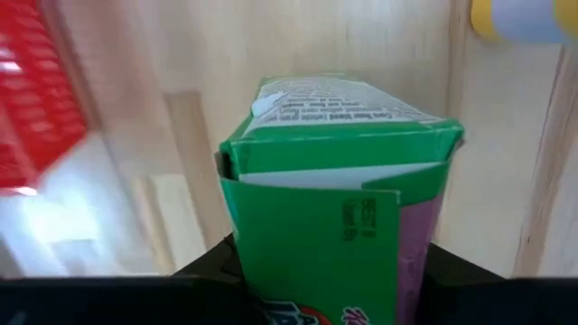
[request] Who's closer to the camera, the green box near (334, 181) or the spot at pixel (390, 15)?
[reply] The green box near (334, 181) is closer to the camera.
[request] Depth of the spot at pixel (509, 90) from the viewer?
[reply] Estimated at 16.0 cm.
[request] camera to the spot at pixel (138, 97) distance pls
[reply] The spot at pixel (138, 97) sits about 17.7 cm away.
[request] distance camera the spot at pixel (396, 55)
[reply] The camera is 15.7 cm from the spot at pixel (396, 55).
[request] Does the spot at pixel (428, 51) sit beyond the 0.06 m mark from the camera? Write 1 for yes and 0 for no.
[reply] 1
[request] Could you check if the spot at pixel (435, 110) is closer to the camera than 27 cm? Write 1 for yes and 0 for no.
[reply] 1
